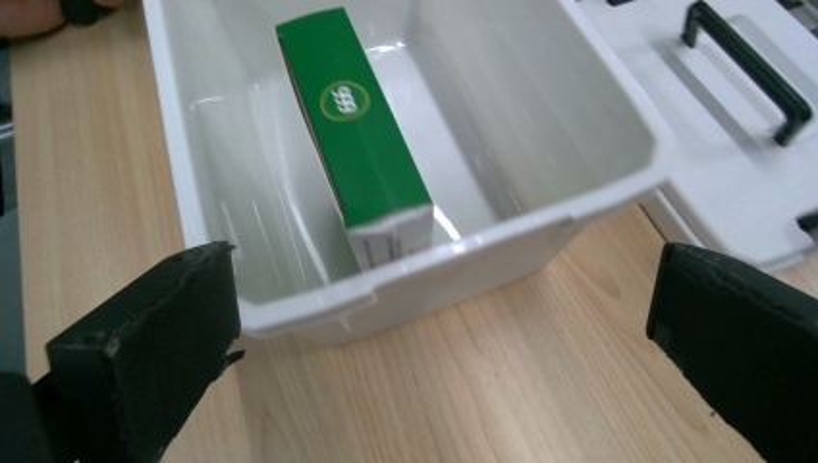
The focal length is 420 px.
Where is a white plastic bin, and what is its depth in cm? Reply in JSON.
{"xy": [504, 147], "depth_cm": 28.6}
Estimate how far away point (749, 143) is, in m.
0.271
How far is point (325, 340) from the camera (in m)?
0.223
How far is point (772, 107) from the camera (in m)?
0.281
